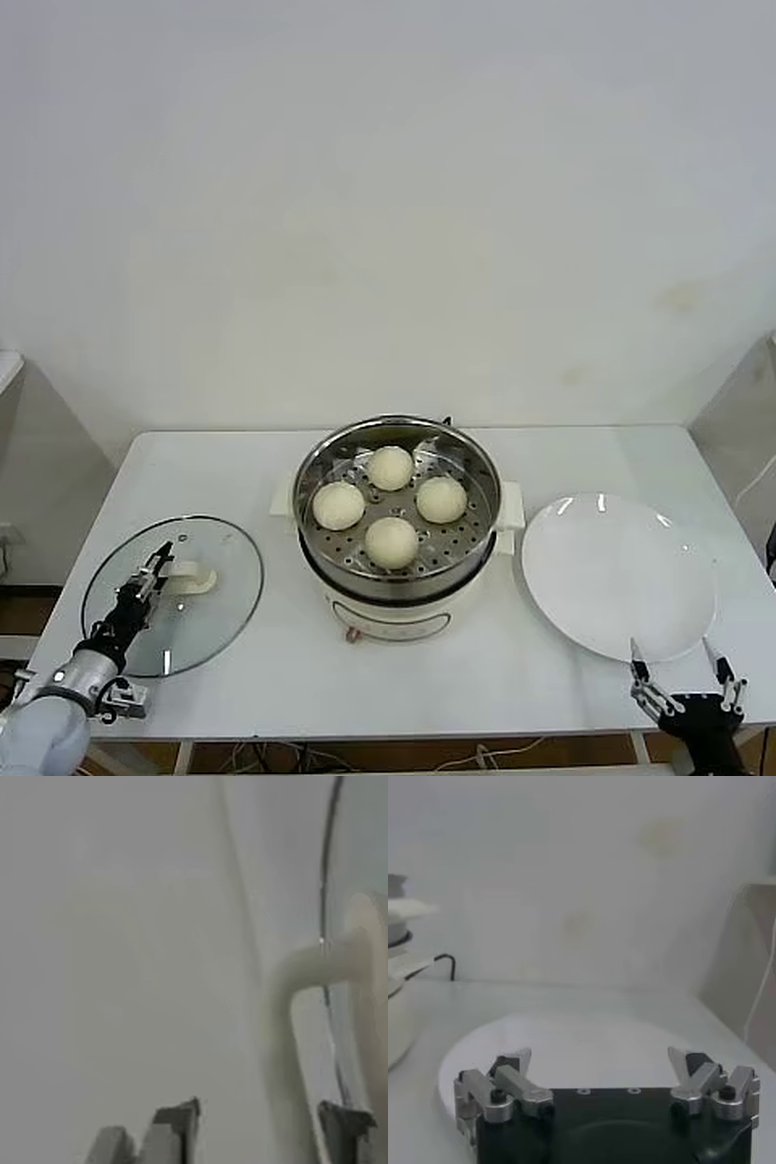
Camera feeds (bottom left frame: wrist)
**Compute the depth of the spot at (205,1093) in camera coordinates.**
Roughly 588mm.

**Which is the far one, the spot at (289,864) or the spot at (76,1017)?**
The spot at (76,1017).

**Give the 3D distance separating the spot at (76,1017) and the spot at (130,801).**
Roughly 232mm.

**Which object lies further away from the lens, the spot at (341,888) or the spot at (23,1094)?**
The spot at (23,1094).

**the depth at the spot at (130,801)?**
Roughly 615mm.

